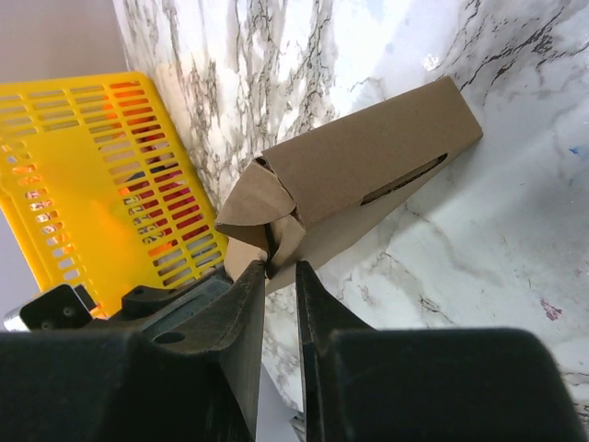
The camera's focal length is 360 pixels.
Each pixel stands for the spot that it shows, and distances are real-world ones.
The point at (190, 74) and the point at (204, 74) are 5 centimetres apart.
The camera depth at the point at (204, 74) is 35 centimetres.
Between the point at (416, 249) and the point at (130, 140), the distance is 45 centimetres.
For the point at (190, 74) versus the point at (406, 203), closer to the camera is the point at (406, 203).
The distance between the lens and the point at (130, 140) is 51 centimetres.
